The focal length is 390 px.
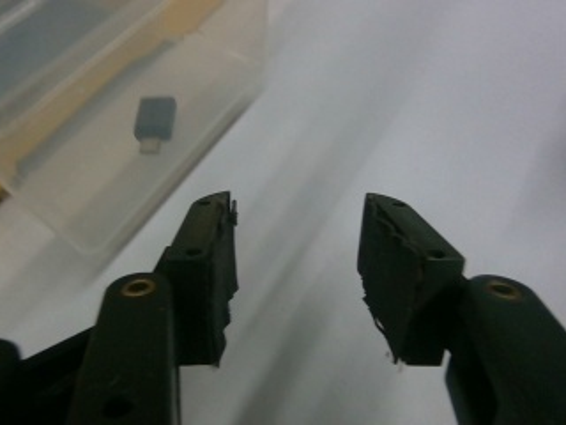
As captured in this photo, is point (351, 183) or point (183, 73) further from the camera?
point (183, 73)

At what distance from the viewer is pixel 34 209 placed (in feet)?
0.541

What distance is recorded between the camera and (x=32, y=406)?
0.193 ft

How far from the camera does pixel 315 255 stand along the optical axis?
15.3 centimetres

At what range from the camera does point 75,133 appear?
186 millimetres

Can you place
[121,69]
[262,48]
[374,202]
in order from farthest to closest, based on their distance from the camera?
[262,48] > [121,69] > [374,202]

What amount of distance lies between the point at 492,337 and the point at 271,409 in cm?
8.7

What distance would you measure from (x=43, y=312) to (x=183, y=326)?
3.84 inches

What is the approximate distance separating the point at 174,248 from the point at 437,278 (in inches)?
2.07

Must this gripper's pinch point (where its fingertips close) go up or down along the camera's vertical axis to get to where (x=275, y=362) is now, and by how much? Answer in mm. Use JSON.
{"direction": "down", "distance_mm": 44}

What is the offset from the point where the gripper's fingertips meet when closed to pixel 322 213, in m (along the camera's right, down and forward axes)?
(0.013, -0.007, 0.049)

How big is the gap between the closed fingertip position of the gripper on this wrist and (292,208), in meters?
0.051

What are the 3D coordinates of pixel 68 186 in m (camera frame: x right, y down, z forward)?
(-0.099, -0.012, 0.171)

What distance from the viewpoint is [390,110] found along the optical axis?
7.52 inches

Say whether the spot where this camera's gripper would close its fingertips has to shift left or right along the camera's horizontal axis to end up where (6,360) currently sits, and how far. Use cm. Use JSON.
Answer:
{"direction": "left", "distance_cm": 4.5}

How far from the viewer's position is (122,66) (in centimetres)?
19.5

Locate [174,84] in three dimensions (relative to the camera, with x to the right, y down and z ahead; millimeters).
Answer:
(-59, -69, 203)

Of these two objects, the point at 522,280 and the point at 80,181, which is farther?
the point at 80,181

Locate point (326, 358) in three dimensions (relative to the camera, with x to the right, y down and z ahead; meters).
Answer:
(0.015, 0.051, 0.134)

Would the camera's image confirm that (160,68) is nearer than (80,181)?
No

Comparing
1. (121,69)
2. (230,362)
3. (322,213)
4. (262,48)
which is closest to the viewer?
(230,362)

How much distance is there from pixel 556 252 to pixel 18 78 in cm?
22.8

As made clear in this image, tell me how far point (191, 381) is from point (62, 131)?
13.5 cm

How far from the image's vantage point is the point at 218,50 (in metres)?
0.216

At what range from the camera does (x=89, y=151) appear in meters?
0.181

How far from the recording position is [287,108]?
19.3cm

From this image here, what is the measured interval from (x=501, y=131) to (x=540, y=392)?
6.30 inches
